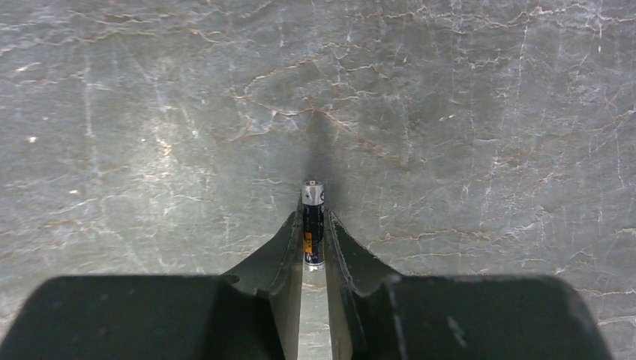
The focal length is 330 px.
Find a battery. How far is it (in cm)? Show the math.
Location: (312, 187)
Opposite edges: (312, 180), (315, 270)
Span in the image = sqrt((315 - 312)**2 + (270 - 180)**2) = 90 px
True span ~ 4.4 cm
Distance = focal length * true span / span in the image = 330 * 4.4 / 90 = 16.1 cm
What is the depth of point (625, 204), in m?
0.17
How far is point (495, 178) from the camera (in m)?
0.16
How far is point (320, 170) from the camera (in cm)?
15.0
